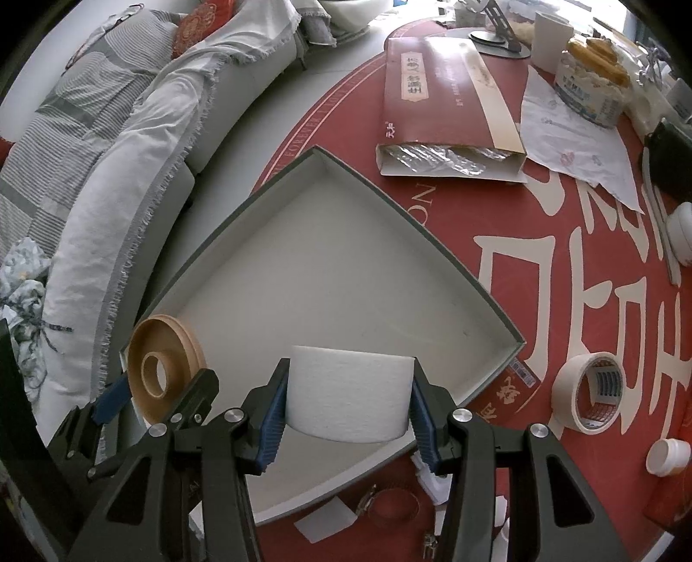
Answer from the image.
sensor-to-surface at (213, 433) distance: 64 mm
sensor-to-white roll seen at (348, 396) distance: 85 mm
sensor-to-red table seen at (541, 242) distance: 160 mm
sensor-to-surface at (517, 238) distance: 167 mm
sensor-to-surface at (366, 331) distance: 176 mm
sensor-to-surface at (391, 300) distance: 176 mm
